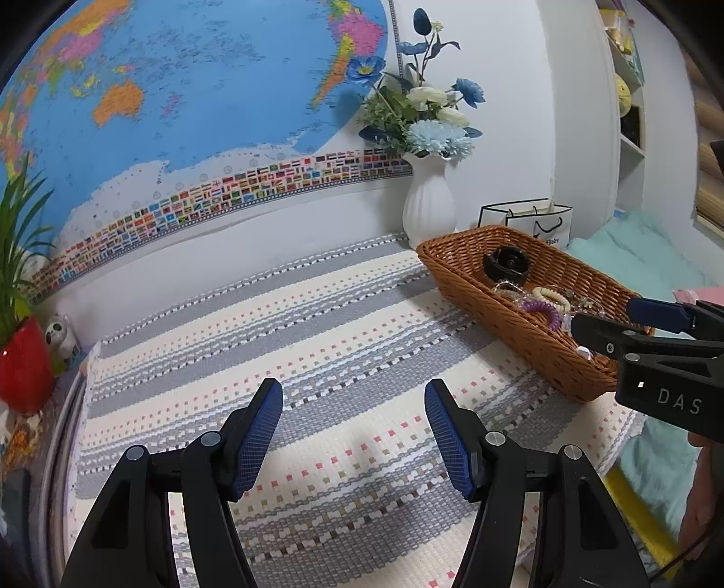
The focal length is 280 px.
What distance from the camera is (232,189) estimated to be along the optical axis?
0.381 metres

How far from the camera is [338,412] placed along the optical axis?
237 mm

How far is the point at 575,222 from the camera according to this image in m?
0.639

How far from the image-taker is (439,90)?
12.63 inches

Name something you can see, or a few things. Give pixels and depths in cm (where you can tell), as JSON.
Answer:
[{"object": "red plant pot", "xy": [23, 362]}, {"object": "small figurine", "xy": [59, 335]}, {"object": "basket", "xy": [480, 299], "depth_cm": 24.9}]

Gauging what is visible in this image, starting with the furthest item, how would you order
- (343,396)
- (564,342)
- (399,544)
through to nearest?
1. (343,396)
2. (564,342)
3. (399,544)

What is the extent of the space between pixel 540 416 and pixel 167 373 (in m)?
0.418

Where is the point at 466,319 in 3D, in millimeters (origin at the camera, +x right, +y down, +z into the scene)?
(132, 13, 317)

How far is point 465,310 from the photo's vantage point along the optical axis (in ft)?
1.029

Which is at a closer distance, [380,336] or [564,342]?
[564,342]

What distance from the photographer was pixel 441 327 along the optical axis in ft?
1.026

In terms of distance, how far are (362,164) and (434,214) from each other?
15.6cm

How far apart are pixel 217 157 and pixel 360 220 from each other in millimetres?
278

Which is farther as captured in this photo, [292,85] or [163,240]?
[163,240]

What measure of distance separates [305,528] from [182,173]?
0.466 m

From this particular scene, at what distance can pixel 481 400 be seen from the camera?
0.224 metres

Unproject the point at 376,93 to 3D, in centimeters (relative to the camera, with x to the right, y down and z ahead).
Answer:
(3.5, -36.8, 37.1)

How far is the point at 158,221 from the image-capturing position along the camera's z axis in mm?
348
